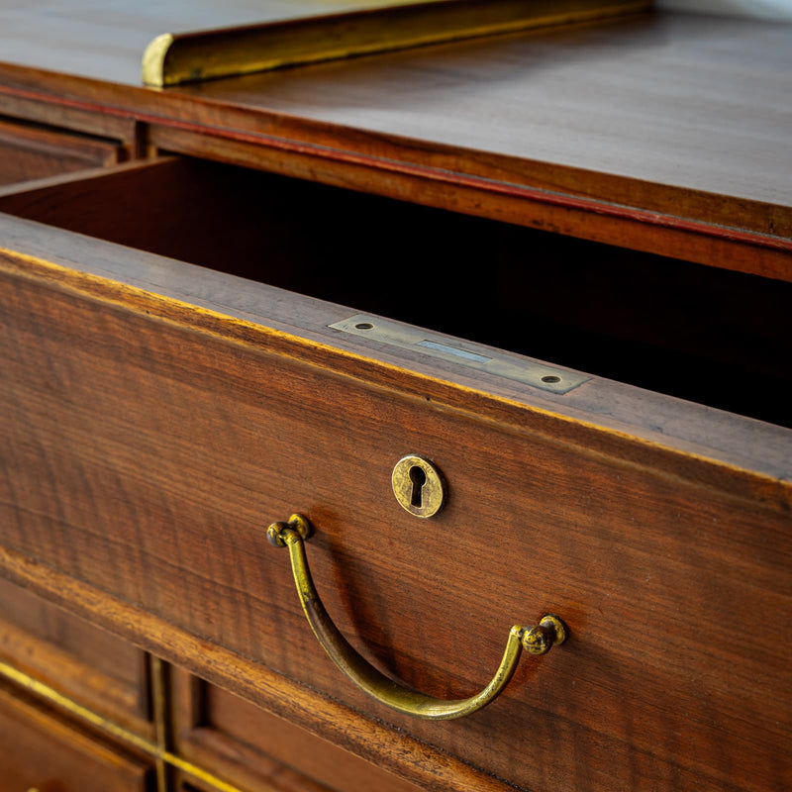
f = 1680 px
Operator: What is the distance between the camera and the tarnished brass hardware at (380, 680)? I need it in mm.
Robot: roughly 489 mm
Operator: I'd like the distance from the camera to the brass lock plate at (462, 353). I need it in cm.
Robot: roughly 45.5 cm
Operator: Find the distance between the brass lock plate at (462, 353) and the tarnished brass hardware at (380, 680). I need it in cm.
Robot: roughly 10.3 cm
